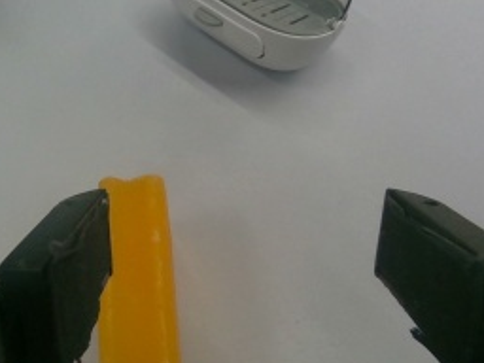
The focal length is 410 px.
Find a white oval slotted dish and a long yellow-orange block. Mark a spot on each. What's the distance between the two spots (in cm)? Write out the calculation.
White oval slotted dish: at (263, 10), depth ≈ 27.4 cm
Long yellow-orange block: at (135, 297), depth ≈ 17.7 cm
Gap across the image ≈ 18.1 cm
Depth gap = 27.4 − 17.7 = 9.7 cm
Total distance = √(gap across the image² + depth gap²) = √(18.1² + 9.7²) = 20.5 cm
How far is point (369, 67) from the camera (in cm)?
30.5
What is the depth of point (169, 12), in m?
0.327
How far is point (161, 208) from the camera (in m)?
0.199
